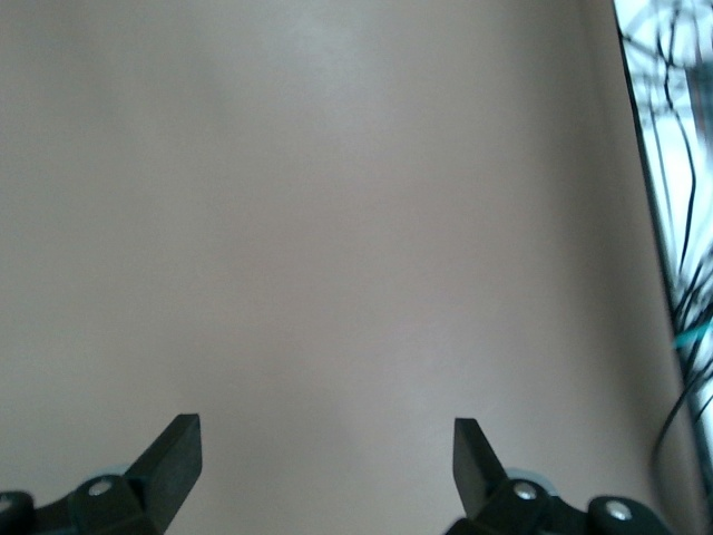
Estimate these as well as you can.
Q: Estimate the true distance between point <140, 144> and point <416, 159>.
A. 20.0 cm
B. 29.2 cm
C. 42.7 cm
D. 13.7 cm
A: B
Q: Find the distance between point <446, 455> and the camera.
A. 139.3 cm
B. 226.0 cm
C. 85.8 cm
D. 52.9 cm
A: D
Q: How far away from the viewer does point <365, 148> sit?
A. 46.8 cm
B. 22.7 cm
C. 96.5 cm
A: A
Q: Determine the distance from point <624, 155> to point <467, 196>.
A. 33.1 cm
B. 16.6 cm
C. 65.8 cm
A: B
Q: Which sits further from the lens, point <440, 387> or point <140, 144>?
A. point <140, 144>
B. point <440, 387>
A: B
